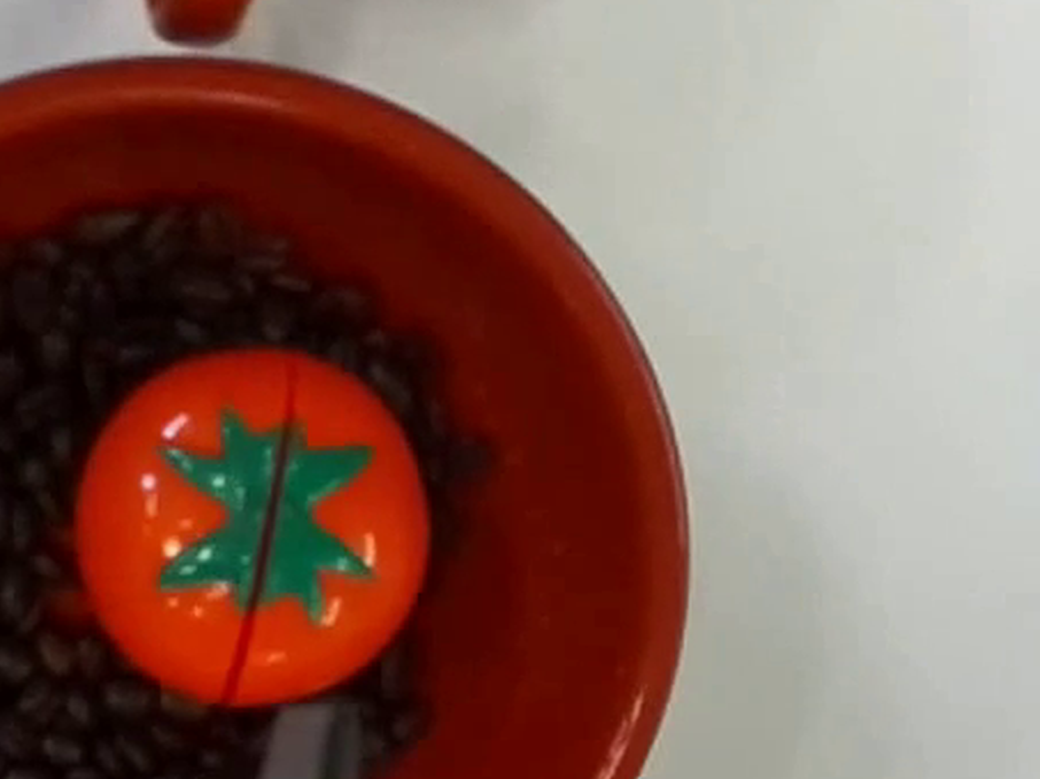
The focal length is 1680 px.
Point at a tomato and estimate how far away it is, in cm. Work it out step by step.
Location: (251, 508)
Opposite edges: (76, 527), (428, 527)
Size in the image = 428 − 76 = 352 px
Real size ≈ 5.4 cm
Distance = focal length × real size / size in the image = 1680 × 5.4 / 352 = 25.8 cm
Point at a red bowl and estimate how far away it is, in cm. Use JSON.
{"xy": [547, 623], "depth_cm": 29.9}
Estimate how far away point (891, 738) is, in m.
0.38
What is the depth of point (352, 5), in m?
0.30
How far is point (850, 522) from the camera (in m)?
0.36
